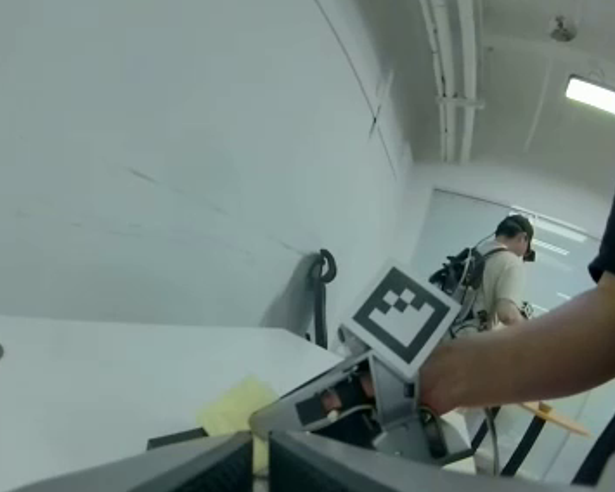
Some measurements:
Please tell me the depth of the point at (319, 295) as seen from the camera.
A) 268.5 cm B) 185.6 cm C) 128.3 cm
C
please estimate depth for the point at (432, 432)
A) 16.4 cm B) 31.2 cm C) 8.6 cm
A
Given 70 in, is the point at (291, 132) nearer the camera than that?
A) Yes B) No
A
